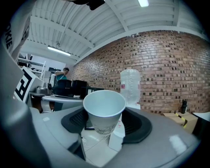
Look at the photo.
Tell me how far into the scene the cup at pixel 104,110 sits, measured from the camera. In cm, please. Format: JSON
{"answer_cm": 10.0}

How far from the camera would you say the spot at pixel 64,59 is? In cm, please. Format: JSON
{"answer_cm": 233.6}

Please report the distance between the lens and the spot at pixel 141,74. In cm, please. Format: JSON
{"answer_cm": 73.9}

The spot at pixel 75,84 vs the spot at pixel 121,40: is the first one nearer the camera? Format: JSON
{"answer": false}

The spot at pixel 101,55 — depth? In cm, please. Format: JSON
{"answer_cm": 139.8}

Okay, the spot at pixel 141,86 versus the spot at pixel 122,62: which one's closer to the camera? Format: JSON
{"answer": "spot at pixel 141,86"}

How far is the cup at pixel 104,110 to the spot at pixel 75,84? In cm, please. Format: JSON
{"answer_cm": 153.8}

